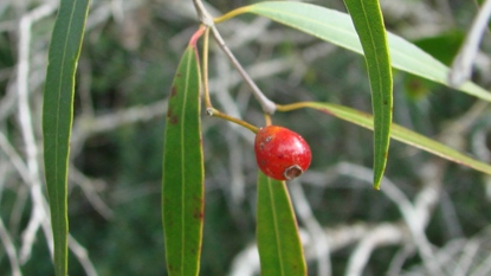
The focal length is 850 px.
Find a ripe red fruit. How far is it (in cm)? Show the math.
Pixel: (282, 153)
Edges: (256, 136), (308, 168)
Apparent size = √((308 - 256)² + (168 - 136)²) = 61 px
Actual size ≈ 1.1 cm
Distance from the camera = focal length × actual size / apparent size = 850 × 1.1 / 61 = 15.3 cm
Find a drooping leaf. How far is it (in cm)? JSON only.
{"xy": [63, 96], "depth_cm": 14.1}
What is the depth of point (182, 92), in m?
0.165
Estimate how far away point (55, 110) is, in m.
0.143
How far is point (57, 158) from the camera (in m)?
0.139
